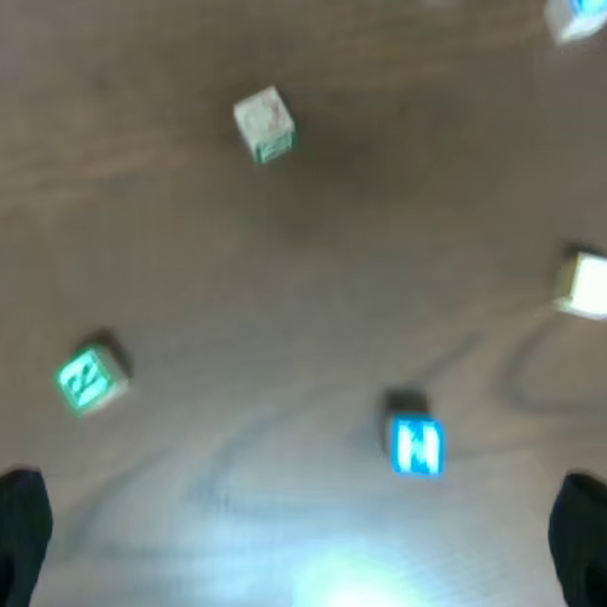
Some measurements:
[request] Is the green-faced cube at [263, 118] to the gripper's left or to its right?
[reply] left
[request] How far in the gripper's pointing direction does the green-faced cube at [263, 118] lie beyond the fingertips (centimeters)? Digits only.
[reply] 29.5
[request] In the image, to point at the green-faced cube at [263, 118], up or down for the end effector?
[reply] up
